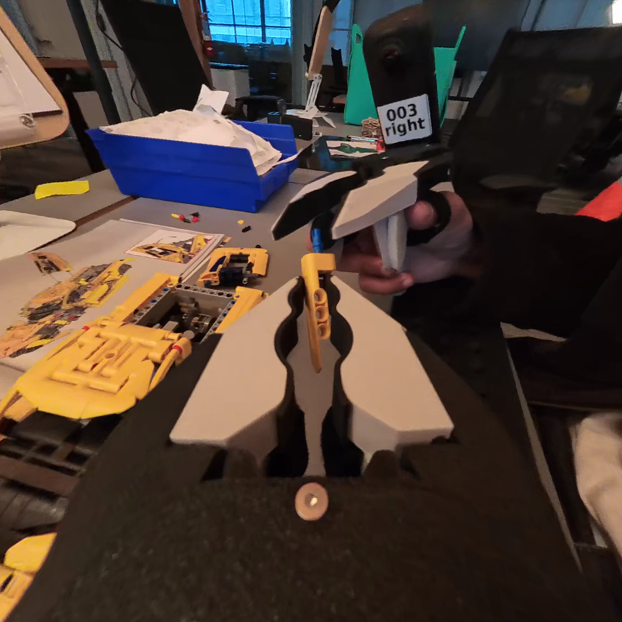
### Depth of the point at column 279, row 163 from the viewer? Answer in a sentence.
The depth of the point at column 279, row 163 is 53.1 cm.

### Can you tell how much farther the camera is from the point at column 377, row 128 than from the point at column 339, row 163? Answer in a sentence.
Seen from the camera, the point at column 377, row 128 lies further off than the point at column 339, row 163 by about 31.9 cm.

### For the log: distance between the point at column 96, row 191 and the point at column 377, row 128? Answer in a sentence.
Going straight from the point at column 96, row 191 to the point at column 377, row 128 covers 96.2 cm.

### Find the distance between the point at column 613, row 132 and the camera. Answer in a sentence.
The distance from the camera to the point at column 613, row 132 is 239.9 cm.

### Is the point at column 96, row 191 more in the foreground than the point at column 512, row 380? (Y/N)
N.

